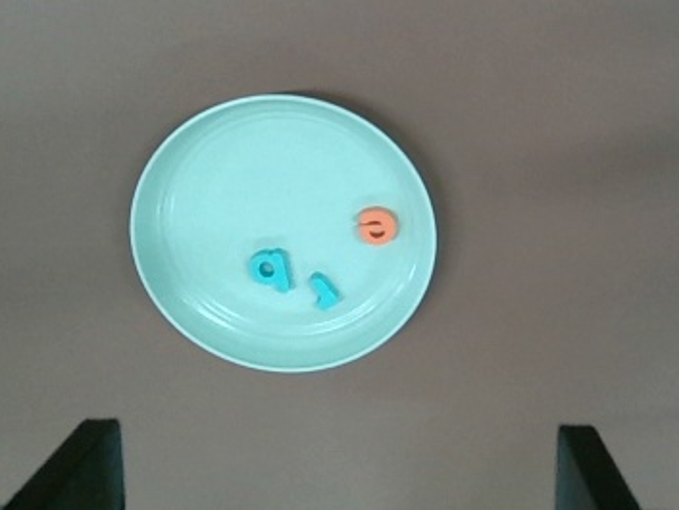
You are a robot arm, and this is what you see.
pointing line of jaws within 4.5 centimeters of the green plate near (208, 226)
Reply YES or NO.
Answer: NO
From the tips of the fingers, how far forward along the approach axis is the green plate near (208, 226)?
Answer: 33.9 centimeters
